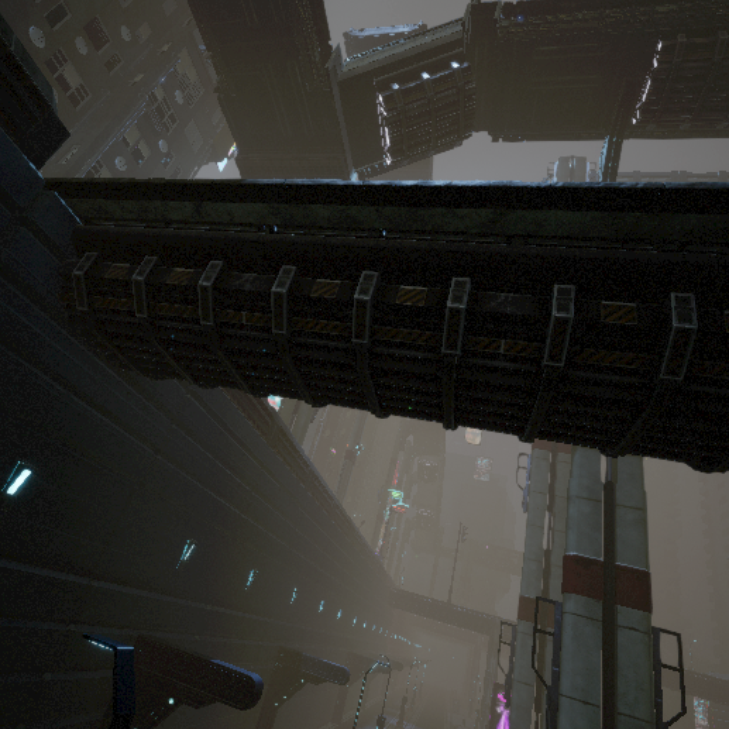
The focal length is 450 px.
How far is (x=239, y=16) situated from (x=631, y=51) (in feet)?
51.8

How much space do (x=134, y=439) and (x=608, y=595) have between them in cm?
1339

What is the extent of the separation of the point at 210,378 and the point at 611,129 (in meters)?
21.0

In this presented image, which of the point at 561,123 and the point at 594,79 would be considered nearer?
the point at 594,79

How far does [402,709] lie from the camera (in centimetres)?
4077

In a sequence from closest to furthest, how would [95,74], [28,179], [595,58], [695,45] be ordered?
[28,179], [695,45], [595,58], [95,74]

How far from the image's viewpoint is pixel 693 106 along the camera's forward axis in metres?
19.0

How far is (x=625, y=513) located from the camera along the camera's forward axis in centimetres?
1384

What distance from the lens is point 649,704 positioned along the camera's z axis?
11.3m

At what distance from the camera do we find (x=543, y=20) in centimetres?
1923

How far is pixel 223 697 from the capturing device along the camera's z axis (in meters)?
10.5

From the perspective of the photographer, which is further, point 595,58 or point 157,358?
point 595,58

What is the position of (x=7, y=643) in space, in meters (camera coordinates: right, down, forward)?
(-6.77, 5.30, 8.09)

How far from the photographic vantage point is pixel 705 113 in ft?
62.7

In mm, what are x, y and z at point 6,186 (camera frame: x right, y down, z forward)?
(-5900, -2903, 7321)

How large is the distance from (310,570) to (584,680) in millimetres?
15928

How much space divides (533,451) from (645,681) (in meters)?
15.1

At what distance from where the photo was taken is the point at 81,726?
32.8 ft

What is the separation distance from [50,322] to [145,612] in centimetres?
830

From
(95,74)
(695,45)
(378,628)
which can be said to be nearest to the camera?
(695,45)

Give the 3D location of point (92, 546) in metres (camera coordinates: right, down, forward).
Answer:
(-6.32, 4.23, 10.04)

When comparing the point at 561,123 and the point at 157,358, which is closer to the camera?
the point at 157,358

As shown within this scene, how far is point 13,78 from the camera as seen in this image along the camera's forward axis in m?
7.73
